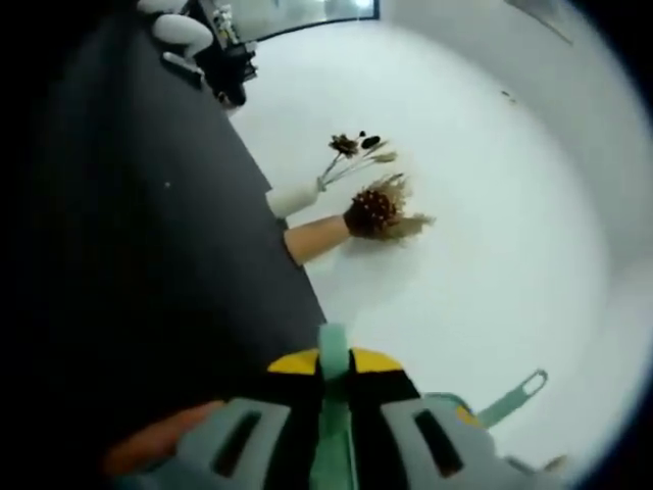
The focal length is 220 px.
> am i right that the spot at x=327, y=146 is further from camera than the spot at x=413, y=366
Yes
> What's the camera's distance to the spot at x=253, y=325, in centimetres?
16.4 centimetres
> How far is the spot at x=509, y=208 from where the picture was taken, in centimetres?
58.9 centimetres
> Estimate the distance between the camera and the spot at x=334, y=423. (Unit: centimetres)
8.6 centimetres
> I'm trying to figure out if the spot at x=257, y=182 or the spot at x=466, y=275 is closer to the camera. Which?
The spot at x=257, y=182
> What is the direct line distance between the spot at x=413, y=366 and the spot at x=509, y=208, in centimetres?
64.0 centimetres
> Give an estimate of the distance between the spot at x=253, y=325 and the spot at x=466, y=275. (Unit: centimetres)
59.7 centimetres
